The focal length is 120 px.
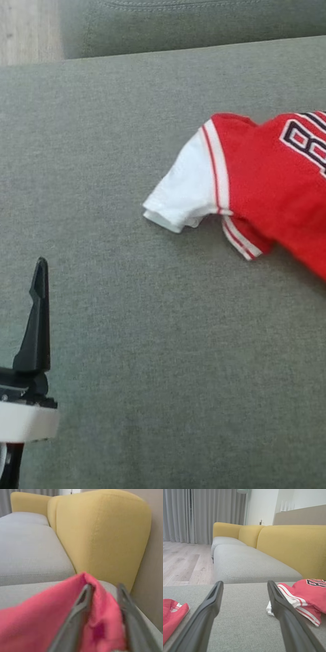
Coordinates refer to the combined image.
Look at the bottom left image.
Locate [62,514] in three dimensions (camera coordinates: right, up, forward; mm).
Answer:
(-152, 452, 1066)

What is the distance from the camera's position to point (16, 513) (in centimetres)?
205.1

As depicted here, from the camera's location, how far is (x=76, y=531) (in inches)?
24.99

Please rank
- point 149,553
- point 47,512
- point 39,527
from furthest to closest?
point 47,512 > point 39,527 > point 149,553

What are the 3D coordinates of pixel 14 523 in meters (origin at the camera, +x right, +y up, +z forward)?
(-0.600, 0.424, 1.249)

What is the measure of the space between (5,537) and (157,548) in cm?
83.0

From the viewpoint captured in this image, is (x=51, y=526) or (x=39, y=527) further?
(x=51, y=526)

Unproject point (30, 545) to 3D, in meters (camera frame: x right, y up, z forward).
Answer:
(-0.269, 0.131, 0.723)

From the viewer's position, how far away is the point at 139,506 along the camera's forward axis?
18.88 inches

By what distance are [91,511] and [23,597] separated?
1.239 ft

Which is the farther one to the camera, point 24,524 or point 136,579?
point 24,524

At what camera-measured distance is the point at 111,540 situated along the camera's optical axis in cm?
49.4

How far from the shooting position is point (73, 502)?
74.5 cm

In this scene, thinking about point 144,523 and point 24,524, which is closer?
point 144,523

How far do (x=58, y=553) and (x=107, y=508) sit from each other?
0.356 m

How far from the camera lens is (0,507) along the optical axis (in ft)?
9.869

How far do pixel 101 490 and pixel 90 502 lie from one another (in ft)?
0.219

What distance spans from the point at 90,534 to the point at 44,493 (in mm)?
3171

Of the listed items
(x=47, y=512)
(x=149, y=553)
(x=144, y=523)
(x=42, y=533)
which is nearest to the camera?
(x=144, y=523)

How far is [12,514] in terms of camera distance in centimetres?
191.1

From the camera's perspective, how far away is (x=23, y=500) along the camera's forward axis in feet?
7.654

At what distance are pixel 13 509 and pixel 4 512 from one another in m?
0.885

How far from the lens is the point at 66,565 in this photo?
0.605m
